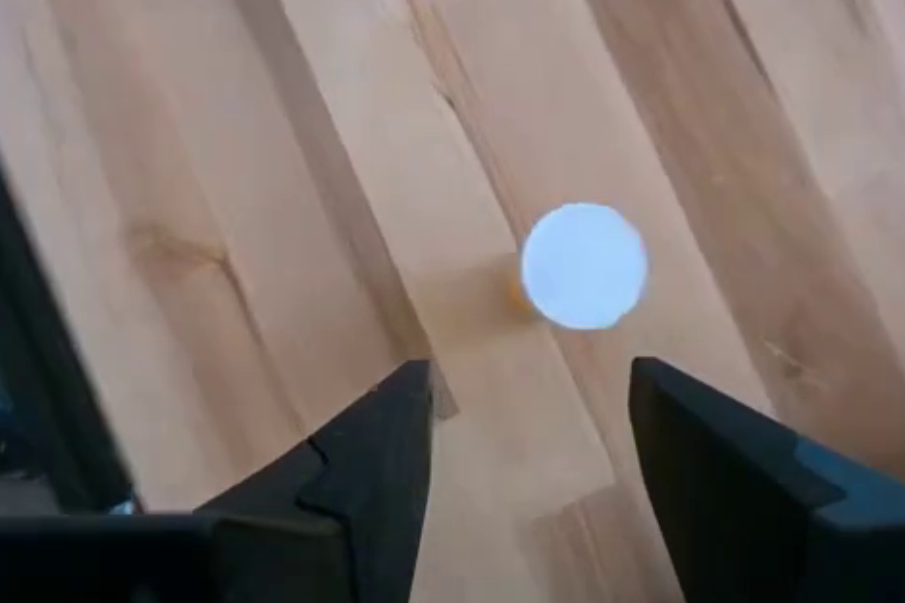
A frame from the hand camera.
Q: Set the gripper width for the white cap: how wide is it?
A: around 27 millimetres
